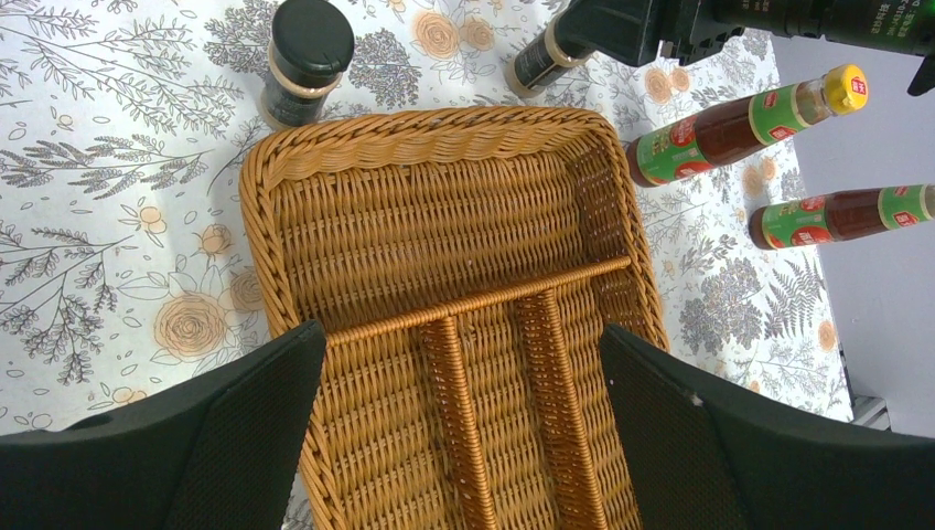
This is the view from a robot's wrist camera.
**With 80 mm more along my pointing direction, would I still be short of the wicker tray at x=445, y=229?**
Yes.

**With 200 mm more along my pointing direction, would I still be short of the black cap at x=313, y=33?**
No.

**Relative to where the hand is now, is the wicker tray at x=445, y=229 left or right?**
Hmm, left.

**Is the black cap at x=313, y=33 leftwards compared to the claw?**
Yes.

